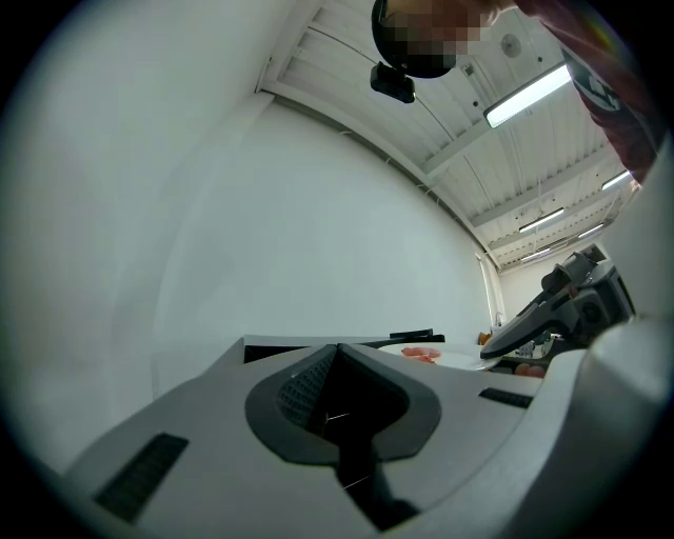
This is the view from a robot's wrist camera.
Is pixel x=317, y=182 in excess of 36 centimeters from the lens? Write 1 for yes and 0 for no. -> 1
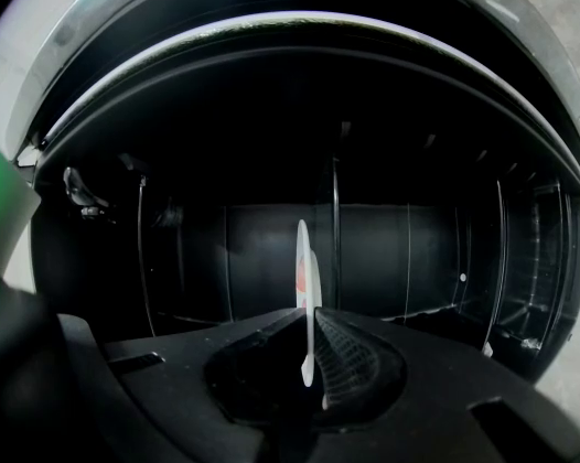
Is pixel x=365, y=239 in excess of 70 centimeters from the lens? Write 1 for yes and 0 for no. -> 0
